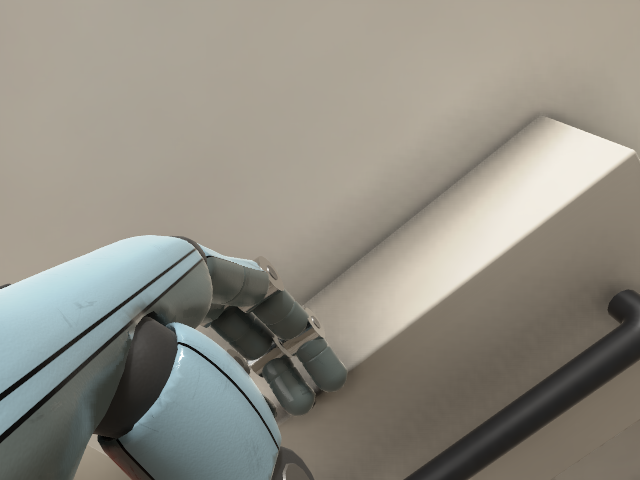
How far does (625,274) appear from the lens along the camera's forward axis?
24.8 centimetres

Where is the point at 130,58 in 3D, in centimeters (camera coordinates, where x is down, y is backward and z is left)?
(-8.1, -23.0, 8.4)

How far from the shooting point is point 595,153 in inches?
9.15

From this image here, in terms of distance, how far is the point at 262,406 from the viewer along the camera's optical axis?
0.114 meters

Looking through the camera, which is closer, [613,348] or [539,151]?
[613,348]

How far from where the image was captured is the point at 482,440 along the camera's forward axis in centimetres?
23.3

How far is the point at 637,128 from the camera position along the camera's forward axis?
296 millimetres

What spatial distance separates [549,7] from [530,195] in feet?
0.317

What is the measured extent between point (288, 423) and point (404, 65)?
183 millimetres

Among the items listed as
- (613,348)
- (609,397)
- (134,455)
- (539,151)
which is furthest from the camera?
(609,397)

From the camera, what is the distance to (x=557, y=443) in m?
0.293

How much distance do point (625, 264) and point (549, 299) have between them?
0.039m

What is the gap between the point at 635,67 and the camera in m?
0.279

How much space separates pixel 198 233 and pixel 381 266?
99 millimetres

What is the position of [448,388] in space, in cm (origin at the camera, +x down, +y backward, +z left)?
(7.4, -25.8, -6.4)

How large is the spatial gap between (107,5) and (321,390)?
0.195 metres

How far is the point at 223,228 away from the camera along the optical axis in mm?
274

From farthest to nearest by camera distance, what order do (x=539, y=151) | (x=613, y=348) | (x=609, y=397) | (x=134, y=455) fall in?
(x=609, y=397), (x=539, y=151), (x=613, y=348), (x=134, y=455)

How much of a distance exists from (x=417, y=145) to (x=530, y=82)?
6.7 centimetres

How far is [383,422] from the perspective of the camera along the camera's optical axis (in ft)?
0.851

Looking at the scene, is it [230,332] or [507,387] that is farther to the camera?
[507,387]

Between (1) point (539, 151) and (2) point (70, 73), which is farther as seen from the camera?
(1) point (539, 151)

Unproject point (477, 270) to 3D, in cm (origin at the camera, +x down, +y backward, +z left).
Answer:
(1.4, -23.1, -7.0)
